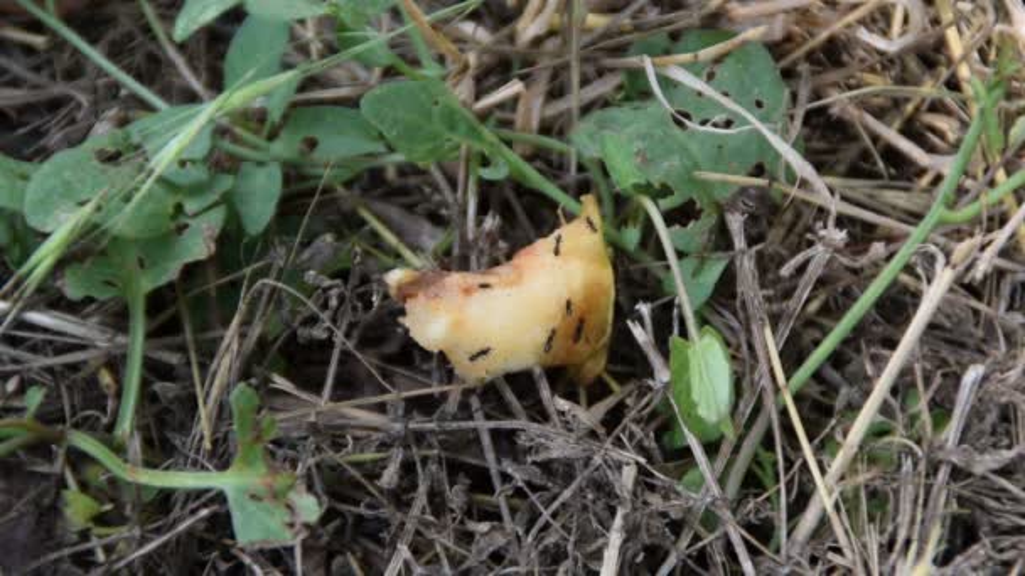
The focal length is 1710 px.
- how wide would u say the green leaf at (681, 144) is
- 30 mm
- How long do you think the piece of discarded food is?
- 34 mm
- distance from camera to the plant stem at (862, 300)?
- 277 mm
- Guess how far the piece of discarded food is from the lens.
- 278 mm
